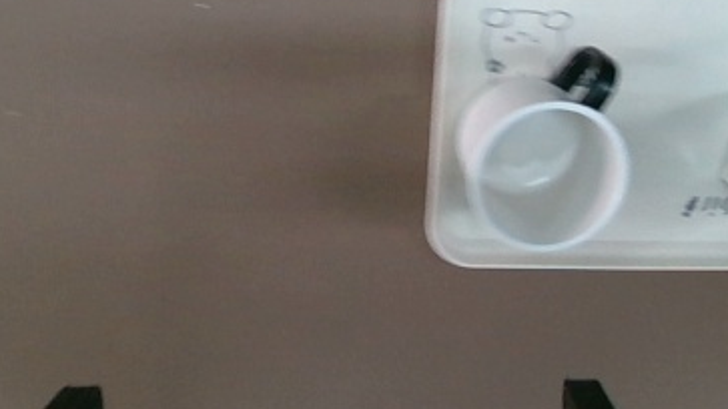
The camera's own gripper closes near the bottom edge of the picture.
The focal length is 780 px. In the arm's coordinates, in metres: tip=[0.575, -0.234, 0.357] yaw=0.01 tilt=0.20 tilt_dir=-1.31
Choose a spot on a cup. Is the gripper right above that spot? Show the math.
Cup: pixel (544, 157)
Going straight down, the gripper lands at: (341, 45)
Error right in the image ≈ 0.138 m
Error up in the image ≈ -0.084 m
Image right, in the arm's axes = (cos(yaw), sin(yaw)) = (cos(0.01), sin(0.01)) = (1.000, 0.010)
Image up, in the arm's axes = (-sin(yaw), cos(yaw)) = (-0.010, 1.000)
Move = error right · image right + error up · image up = 0.138 · (1.000, 0.010) + (-0.084) · (-0.010, 1.000) = (0.139, -0.083) m
Goal = tip + move = (0.575, -0.234) + (0.139, -0.083) = (0.714, -0.317) m
Length of the move = √(0.139² + (-0.083)²) = 0.162 m
Lined up (within 0.02 m)? 0.162 ≥ 0.02, so no
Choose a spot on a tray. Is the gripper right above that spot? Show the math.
Tray: pixel (694, 37)
Going straight down, the gripper lands at: (341, 45)
Error right in the image ≈ 0.240 m
Error up in the image ≈ -0.001 m
Image right, in the arm's axes = (cos(yaw), sin(yaw)) = (cos(0.01), sin(0.01)) = (1.000, 0.010)
Image up, in the arm's axes = (-sin(yaw), cos(yaw)) = (-0.010, 1.000)
Move = error right · image right + error up · image up = 0.240 · (1.000, 0.010) + (-0.001) · (-0.010, 1.000) = (0.240, 0.001) m
Goal = tip + move = (0.575, -0.234) + (0.240, 0.001) = (0.815, -0.233) m
Length of the move = √(0.240² + 0.001²) = 0.240 m
Lined up (within 0.02 m)? 0.240 ≥ 0.02, so no
